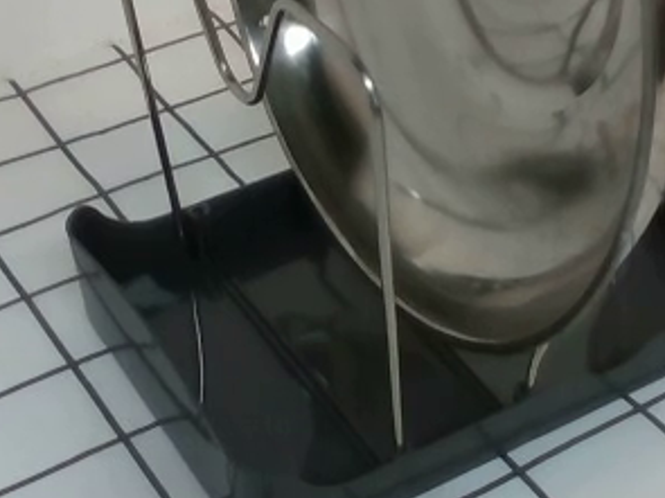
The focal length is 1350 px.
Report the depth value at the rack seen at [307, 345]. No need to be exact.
about 46 cm
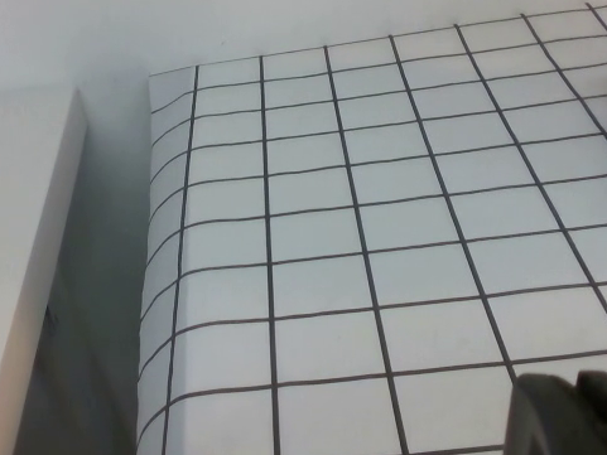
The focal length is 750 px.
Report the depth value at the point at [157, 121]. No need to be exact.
about 59 cm
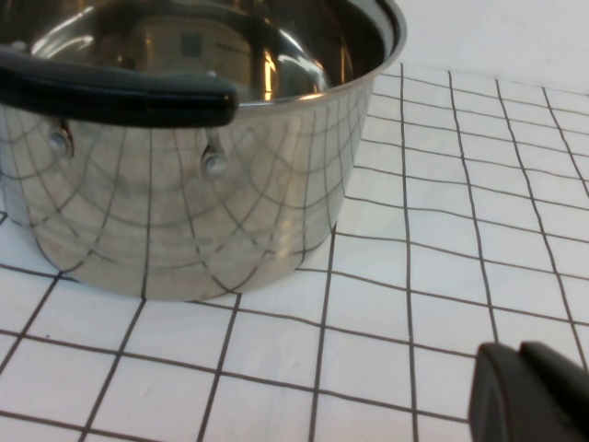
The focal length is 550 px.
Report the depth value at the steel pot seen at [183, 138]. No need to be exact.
about 22 cm
